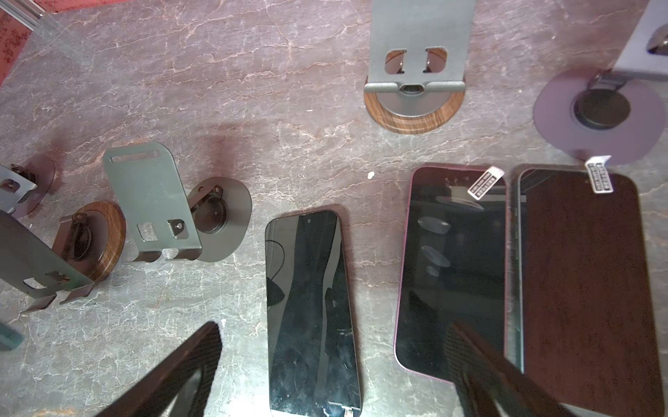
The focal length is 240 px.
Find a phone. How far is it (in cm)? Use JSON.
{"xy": [314, 379], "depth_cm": 17.7}
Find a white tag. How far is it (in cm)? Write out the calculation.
Position in the image: (492, 174)
Edges: (472, 196), (498, 168)
Span in pixels = sqrt((498 - 472)^2 + (196 - 168)^2) = 38 px
Real span: about 2.9 cm
Depth = focal length * real span / span in pixels = 240 * 2.9 / 38 = 18.3 cm
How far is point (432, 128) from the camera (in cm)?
21.5
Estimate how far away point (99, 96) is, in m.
0.342
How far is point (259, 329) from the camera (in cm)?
20.3
